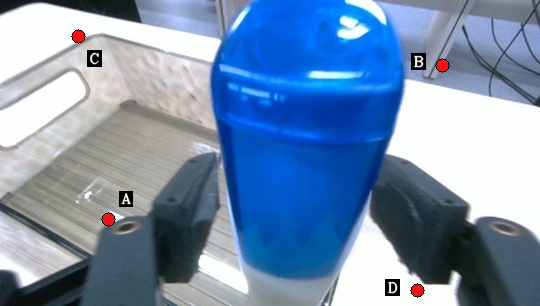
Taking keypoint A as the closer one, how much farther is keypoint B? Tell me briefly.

The extra depth of keypoint B over keypoint A is 117.5 cm.

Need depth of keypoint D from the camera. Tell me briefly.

Relative to the camera, keypoint D sits at a depth of 17.7 cm.

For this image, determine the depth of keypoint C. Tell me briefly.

From where the picture was taken, keypoint C is about 41.1 cm away.

